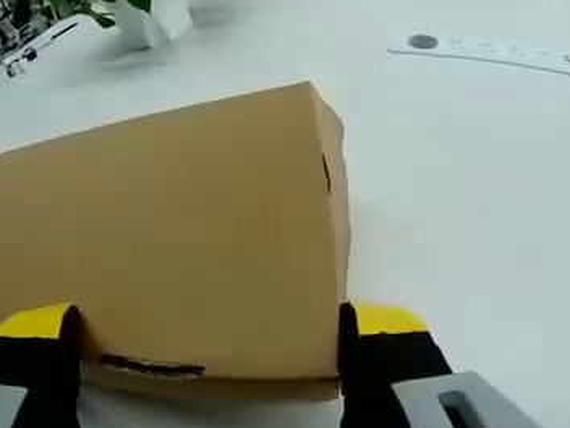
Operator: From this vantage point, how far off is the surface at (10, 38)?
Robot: 337.2 cm.
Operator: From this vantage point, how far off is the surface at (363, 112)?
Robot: 30.4 cm.
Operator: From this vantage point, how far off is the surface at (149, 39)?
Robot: 51.3 cm.
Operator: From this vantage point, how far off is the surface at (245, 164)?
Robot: 13.8 cm.
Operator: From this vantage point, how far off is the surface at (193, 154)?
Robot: 14.9 cm.
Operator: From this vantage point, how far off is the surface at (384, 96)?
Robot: 31.3 cm.
